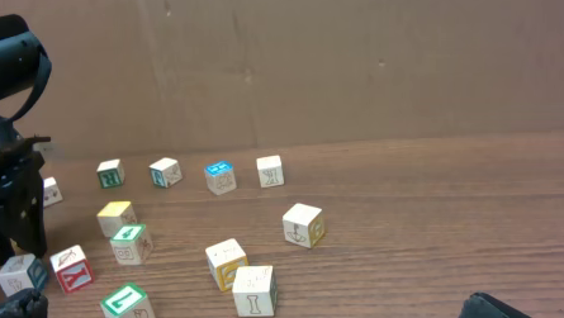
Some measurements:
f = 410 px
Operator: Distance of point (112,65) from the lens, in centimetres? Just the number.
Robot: 64.6
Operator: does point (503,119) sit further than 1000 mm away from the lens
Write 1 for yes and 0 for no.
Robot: 0
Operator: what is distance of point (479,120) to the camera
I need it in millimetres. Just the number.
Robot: 587
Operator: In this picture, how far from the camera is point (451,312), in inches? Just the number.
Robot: 12.5
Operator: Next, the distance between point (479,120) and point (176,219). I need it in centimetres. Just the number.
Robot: 43.4
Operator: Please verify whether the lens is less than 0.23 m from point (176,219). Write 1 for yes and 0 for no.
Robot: 0
